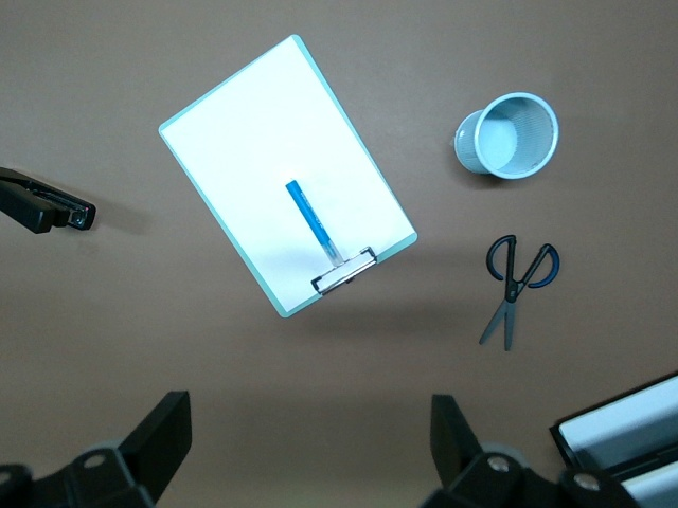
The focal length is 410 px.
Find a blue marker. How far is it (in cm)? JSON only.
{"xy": [313, 221], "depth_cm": 53.6}
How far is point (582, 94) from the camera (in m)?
0.516
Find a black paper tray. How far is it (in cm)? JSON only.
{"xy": [625, 434], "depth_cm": 56.6}
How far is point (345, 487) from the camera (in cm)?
62.0
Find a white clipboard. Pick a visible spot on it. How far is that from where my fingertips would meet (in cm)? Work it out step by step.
Where the fingertips would meet: pixel (314, 404), depth ≈ 16.4 cm
White clipboard: pixel (287, 170), depth ≈ 54.4 cm
Ahead = object depth − fingertip depth = 54.4 − 16.4 = 38.0 cm
Right of the fingertips ≈ -6.1 cm
Down from the fingertips ≈ -17.2 cm
Straight-line distance = √(ahead² + right² + down²) = √(38.0² + (-6.1)² + (-17.2)²) = 42.2 cm
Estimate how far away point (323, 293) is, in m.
0.564
